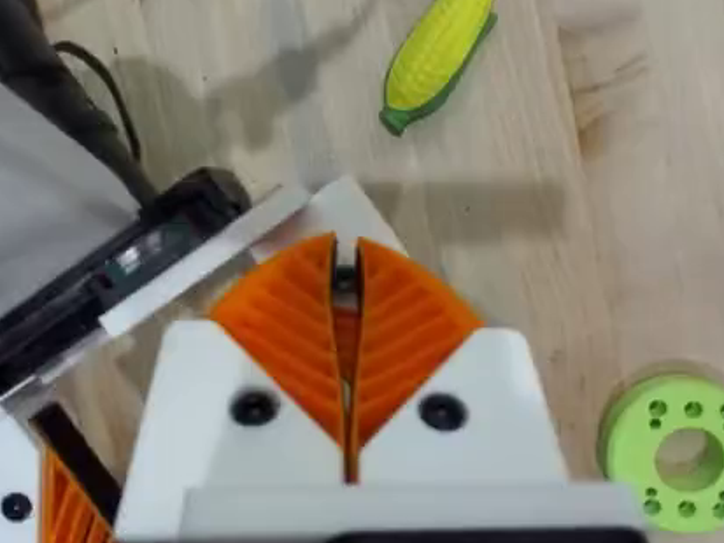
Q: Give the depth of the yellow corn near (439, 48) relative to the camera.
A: approx. 33 cm
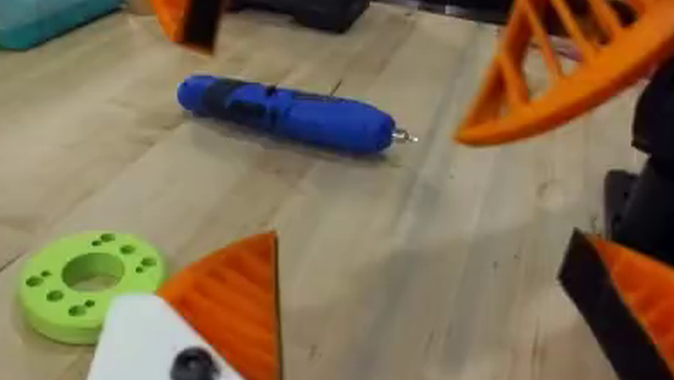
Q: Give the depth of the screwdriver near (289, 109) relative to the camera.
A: approx. 57 cm
